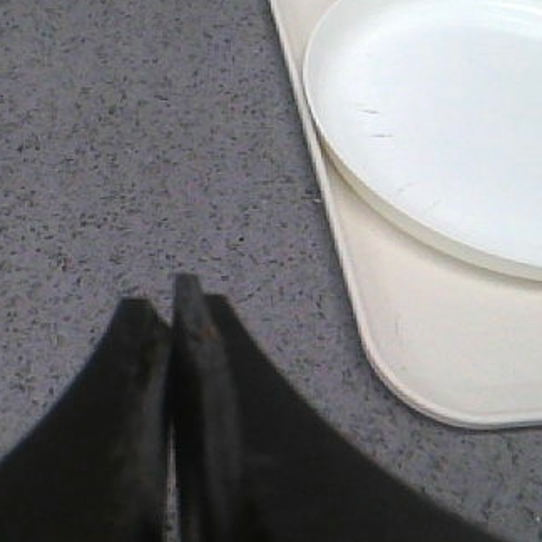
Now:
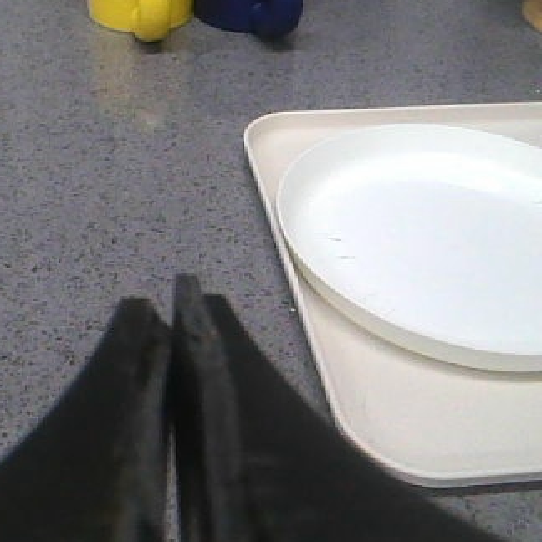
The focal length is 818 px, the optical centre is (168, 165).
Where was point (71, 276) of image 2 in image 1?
[62, 158]
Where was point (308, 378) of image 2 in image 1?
[333, 288]
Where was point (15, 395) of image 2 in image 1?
[1, 309]
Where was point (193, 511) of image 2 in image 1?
on the gripper
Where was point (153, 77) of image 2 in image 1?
out of view
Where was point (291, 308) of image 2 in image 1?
[316, 199]
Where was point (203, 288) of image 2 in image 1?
[214, 174]
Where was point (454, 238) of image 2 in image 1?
[508, 107]
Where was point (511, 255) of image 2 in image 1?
out of view
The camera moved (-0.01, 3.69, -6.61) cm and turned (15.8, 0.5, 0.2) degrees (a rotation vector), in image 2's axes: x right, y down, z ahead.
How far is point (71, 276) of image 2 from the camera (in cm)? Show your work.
In image 1: (62, 158)
Lens distortion: small
Without the rotation = (62, 158) rotated by (-15.8, -0.5, -0.2) degrees = (51, 389)
Shift in y = 389 - 276 = 113 px
Pixels from centre = 389 - 165 = 224 px
Depth = (focal length · move down - pixels from centre · move ahead) / shift = (818 · 3.69 - 224 · (-6.61)) / 113 = (3018.42 - (-1480.64)) / 113 = 4499.06 / 113 = 39.8 cm
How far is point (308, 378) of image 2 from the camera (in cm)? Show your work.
In image 1: (333, 288)
Lens distortion: small
Without the rotation = (333, 288) rotated by (-15.8, -0.5, -0.2) degrees = (340, 534)
Shift in y = 534 - 378 = 156 px
Pixels from centre = 534 - 165 = 369 px
Depth = (focal length · move down - pixels from centre · move ahead) / shift = (818 · 3.69 - 369 · (-6.61)) / 156 = (3018.42 - (-2439.09)) / 156 = 5457.51 / 156 = 35.0 cm
